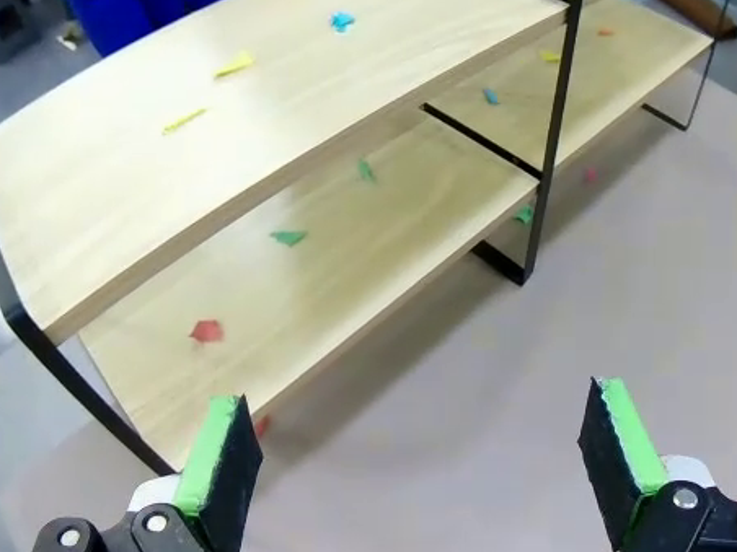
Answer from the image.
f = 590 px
Prompt: From this vantage point, how far off is the shelves seen at (323, 100)? Write numbers in words.
Response: Thirty-two centimetres.

Prompt: So how far away from us is point (186, 271) in this picture? Write numbers in words.
Response: Forty-nine centimetres.

Prompt: So how far away from us is point (132, 160) in this picture? Write numbers in words.
Response: Thirty centimetres.

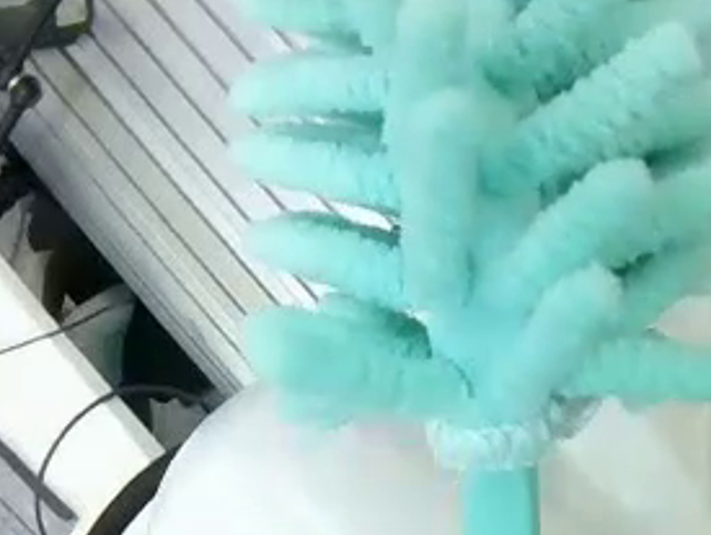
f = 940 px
Prompt: From this vantage point, how far off is the teal duster seen at (495, 164)? Write numbers in words.
Response: Ten centimetres.

Prompt: So how far away from us is point (559, 120) in this picture? Write numbers in words.
Response: Ten centimetres.

Prompt: So how far away from us is point (14, 357) in this picture? Write numbers in words.
Response: Seventy centimetres.

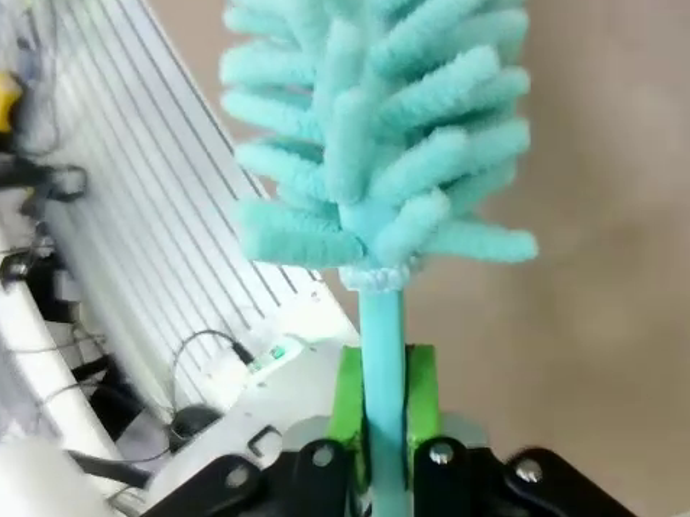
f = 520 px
Prompt: From this vantage point, how far off is point (269, 220)? Write numbers in words.
Response: Eleven centimetres.

Prompt: So how far away from us is the teal stick seen at (382, 377) in this picture? Write numbers in words.
Response: Twelve centimetres.

Prompt: So how far away from us is point (156, 422) in this picture? Write numbers in words.
Response: Seventy-three centimetres.

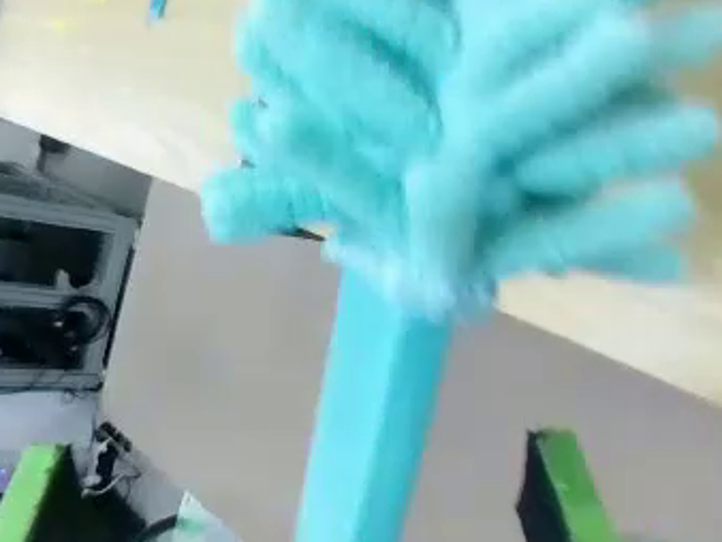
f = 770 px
Prompt: From this vantage point, how far off is point (176, 468)? Write numbers in words.
Response: Ninety-one centimetres.

Prompt: So how far away from us is the teal duster seen at (505, 13) in this picture? Write numbers in words.
Response: Fourteen centimetres.

Prompt: So how far away from us is point (159, 254) in this picture? Write numbers in words.
Response: Ninety-seven centimetres.

